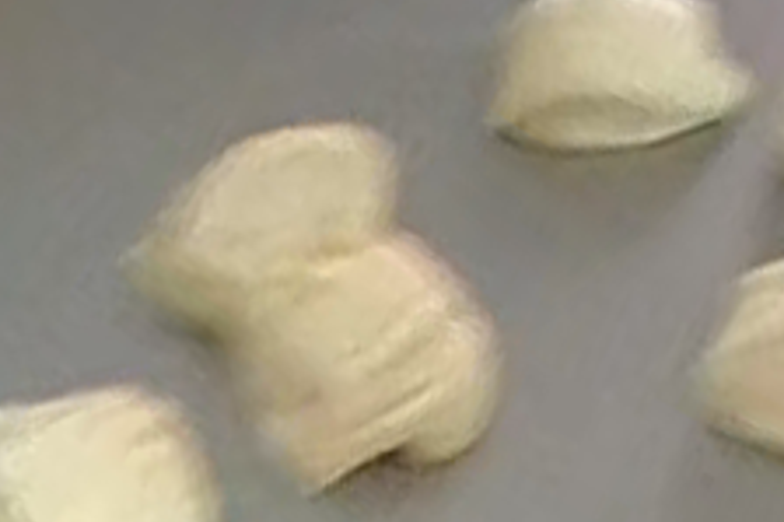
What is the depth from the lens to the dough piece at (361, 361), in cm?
62.9
